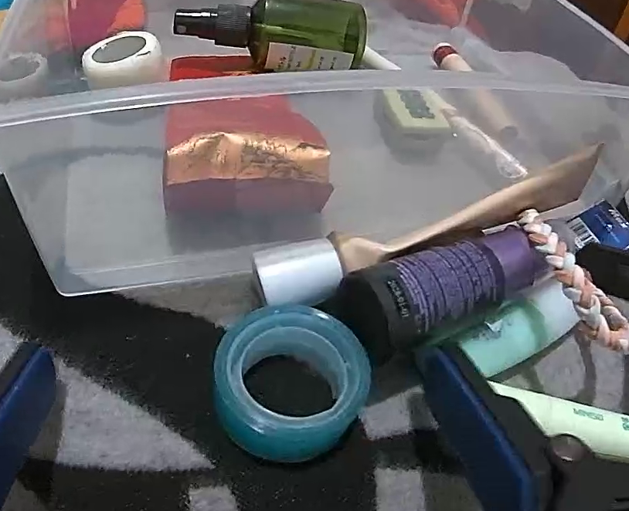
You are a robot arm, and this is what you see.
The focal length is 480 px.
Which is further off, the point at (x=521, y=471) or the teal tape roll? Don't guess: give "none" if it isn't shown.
That would be the teal tape roll.
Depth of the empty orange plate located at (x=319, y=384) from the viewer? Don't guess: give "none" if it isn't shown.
none
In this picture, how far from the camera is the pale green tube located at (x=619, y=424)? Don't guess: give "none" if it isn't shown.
11.8 cm from the camera.
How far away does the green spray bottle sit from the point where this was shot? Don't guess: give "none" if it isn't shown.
Around 21.0 cm.
